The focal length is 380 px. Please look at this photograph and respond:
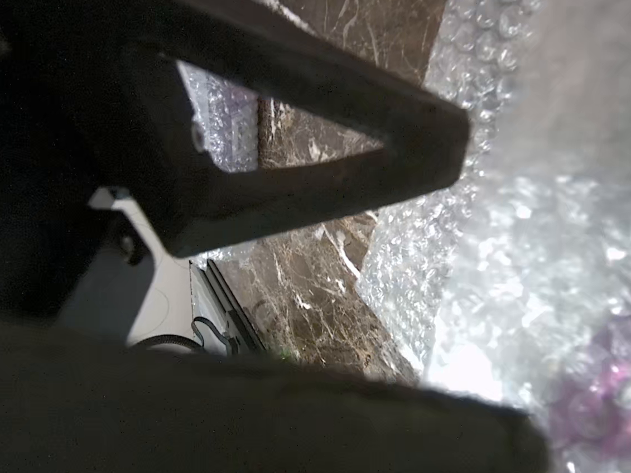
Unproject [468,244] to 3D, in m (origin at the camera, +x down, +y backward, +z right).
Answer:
(0.003, -0.166, 0.071)

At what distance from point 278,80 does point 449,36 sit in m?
0.13

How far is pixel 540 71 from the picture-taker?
0.13m

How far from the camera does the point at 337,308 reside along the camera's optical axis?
0.912 ft

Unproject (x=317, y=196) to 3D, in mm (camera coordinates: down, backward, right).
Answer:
(-8, -89, 1)

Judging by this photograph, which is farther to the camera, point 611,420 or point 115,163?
point 611,420

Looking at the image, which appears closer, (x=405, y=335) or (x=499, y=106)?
(x=499, y=106)

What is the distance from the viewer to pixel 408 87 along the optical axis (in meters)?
0.07

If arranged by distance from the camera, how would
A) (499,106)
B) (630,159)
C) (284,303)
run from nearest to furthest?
(630,159)
(499,106)
(284,303)

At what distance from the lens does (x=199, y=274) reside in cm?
63.9

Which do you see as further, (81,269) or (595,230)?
(595,230)

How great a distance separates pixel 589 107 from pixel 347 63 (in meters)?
0.10

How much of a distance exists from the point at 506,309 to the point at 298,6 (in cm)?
23.0

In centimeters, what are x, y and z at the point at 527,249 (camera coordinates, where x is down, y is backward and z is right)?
(0.5, -14.0, 8.6)

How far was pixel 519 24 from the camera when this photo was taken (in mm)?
135

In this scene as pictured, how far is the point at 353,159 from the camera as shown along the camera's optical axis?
0.282 ft

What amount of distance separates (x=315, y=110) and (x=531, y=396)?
5.71 inches

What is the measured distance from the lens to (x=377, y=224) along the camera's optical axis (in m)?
0.22

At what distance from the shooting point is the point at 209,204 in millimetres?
100

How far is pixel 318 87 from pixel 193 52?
0.068ft

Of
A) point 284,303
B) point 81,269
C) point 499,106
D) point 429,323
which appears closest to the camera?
point 81,269

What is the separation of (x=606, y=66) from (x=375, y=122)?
3.76 inches

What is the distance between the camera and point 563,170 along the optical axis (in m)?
0.13
